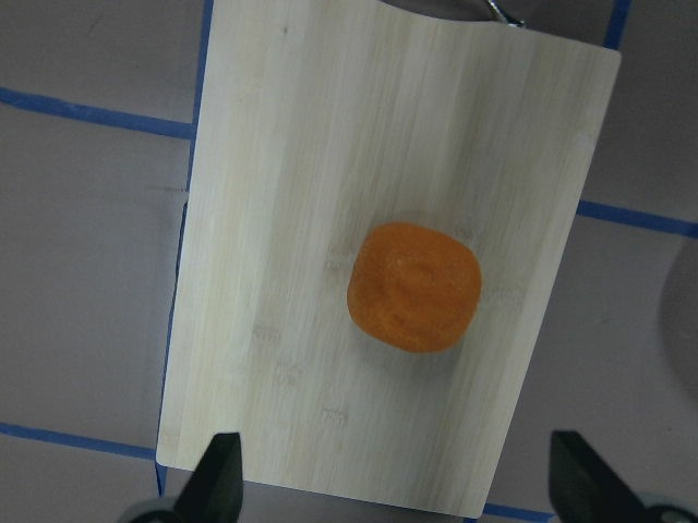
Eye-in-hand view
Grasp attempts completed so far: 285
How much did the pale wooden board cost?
The photo doesn't show what the board cost, so I can't tell.
In this image, which is closer: point 87,123 or the orange located at 414,286?
Closer: the orange located at 414,286
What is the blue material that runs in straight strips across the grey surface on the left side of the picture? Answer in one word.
Tape
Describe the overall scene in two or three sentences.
A soft-looking orange object with rounded corners rests on a pale wooden board. The board lies on a grey surface marked with straight blue lines. Two dark gripper fingers are visible at the bottom edge of the picture.
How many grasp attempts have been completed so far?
So far, 285 grasp attempts have been completed.
